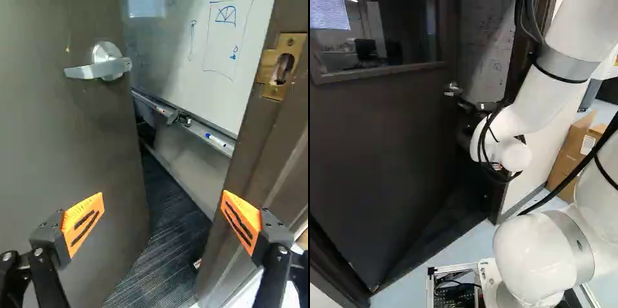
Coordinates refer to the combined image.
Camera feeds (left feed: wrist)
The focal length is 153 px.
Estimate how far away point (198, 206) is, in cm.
120.3
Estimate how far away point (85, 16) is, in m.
0.31
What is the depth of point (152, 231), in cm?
105.6
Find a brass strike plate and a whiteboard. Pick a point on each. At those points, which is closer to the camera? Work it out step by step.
Brass strike plate: pixel (281, 67), depth: about 18.0 cm
Whiteboard: pixel (226, 58), depth: about 55.8 cm
Depths: 18.0 < 55.8
Answer: brass strike plate
